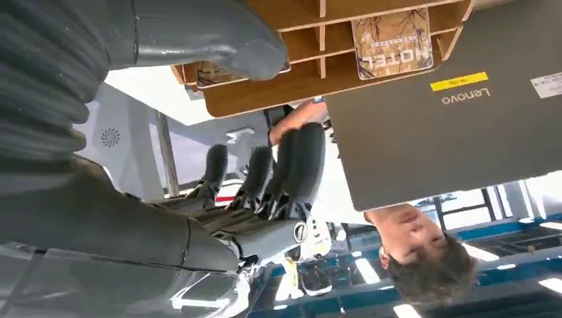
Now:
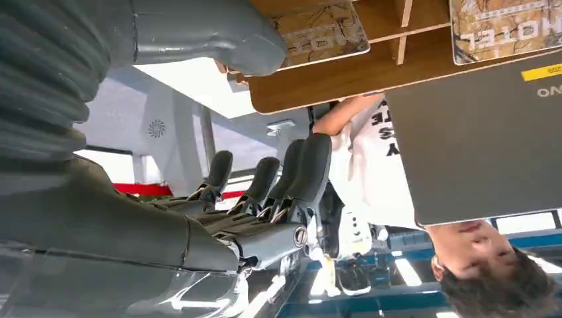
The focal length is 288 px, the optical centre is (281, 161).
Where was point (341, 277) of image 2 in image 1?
[304, 279]
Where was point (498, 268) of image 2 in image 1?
[431, 252]
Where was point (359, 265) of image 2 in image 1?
[320, 267]
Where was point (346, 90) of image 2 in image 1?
[283, 98]
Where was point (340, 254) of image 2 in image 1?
[301, 256]
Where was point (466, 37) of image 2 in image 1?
[366, 59]
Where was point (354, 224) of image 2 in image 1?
[314, 227]
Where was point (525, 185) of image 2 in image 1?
[435, 174]
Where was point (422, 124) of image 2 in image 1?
[356, 126]
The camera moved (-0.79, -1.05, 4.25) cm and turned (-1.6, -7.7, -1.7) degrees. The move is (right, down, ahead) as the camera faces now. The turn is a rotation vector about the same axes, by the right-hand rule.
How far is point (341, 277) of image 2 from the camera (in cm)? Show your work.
Match in image 1: (304, 279)
Lens distortion: small
Corrected for the turn = (304, 279) rotated by (1.6, 7.7, 1.7) degrees = (340, 273)
Parallax in y = 273 - 277 = -4 px, too small to triangulate
Estimated depth ≈ 189.8 cm
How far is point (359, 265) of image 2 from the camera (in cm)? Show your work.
Match in image 1: (320, 267)
Lens distortion: small
Corrected for the turn = (320, 267) rotated by (1.6, 7.7, 1.7) degrees = (357, 262)
Parallax in y = 262 - 265 = -3 px, too small to triangulate
Estimated depth ≈ 192.2 cm
